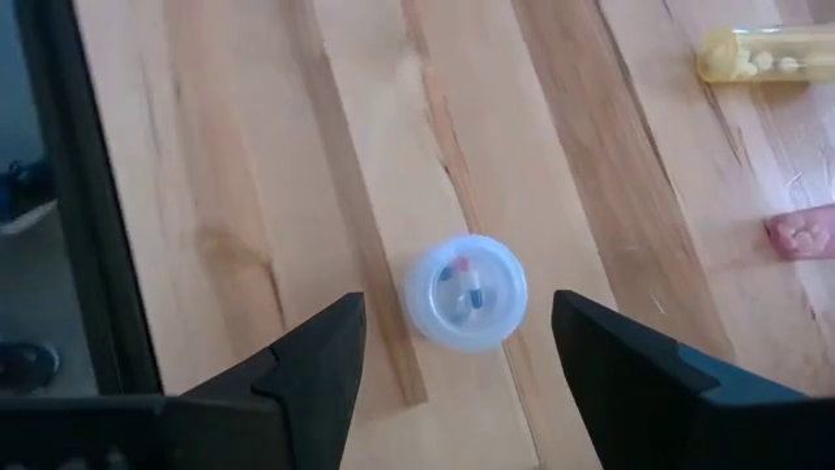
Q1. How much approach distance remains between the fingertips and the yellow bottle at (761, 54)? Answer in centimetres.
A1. 11.9 cm

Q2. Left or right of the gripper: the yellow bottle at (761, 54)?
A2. right

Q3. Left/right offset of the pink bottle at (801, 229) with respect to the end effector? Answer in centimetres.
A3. right 15.9 cm

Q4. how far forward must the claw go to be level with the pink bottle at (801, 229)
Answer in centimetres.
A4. 8.2 cm

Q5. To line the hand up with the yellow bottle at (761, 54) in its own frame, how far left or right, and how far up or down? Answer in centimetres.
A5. right 14.7 cm; up 6.6 cm

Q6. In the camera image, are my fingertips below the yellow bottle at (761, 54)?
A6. yes

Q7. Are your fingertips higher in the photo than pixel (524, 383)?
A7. yes

